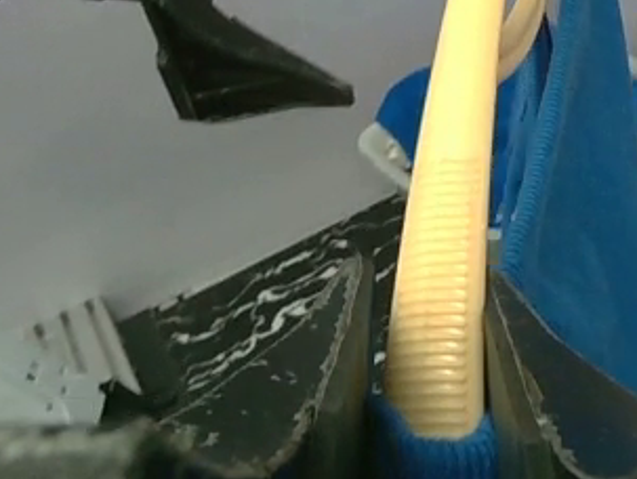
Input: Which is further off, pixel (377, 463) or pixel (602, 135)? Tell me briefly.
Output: Depth comparison of pixel (377, 463) and pixel (602, 135): the farther is pixel (602, 135).
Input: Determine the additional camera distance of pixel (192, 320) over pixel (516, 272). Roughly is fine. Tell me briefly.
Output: The depth of pixel (192, 320) exceeds that of pixel (516, 272) by 804 mm.
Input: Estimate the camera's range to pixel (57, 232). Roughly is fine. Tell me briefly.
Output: The distance between the lens and pixel (57, 232) is 967 mm.
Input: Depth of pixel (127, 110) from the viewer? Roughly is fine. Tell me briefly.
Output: From the lens, pixel (127, 110) is about 914 mm away.
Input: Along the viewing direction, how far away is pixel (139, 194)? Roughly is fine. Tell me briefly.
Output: Relative to the camera, pixel (139, 194) sits at a depth of 980 mm.
